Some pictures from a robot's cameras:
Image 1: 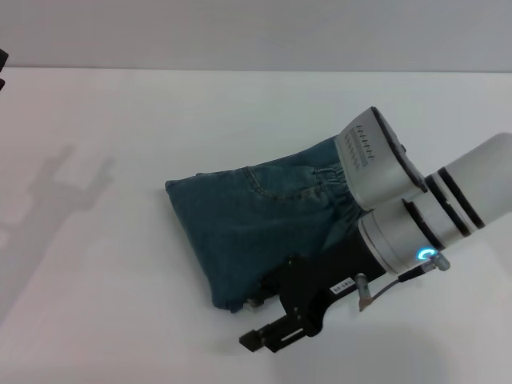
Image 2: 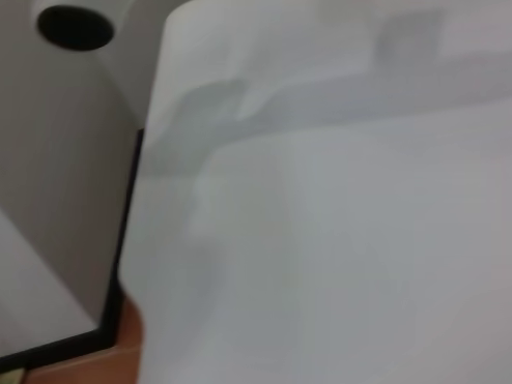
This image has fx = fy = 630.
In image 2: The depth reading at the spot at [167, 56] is 0.594 m.
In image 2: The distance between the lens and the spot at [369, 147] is 0.387 m.
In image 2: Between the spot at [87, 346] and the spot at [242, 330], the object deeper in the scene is the spot at [87, 346].
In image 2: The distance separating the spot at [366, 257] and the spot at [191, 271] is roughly 0.104 m.
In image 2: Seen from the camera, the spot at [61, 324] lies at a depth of 1.209 m.
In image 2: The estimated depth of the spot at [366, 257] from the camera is 0.324 m.
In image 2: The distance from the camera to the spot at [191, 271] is 0.365 m.
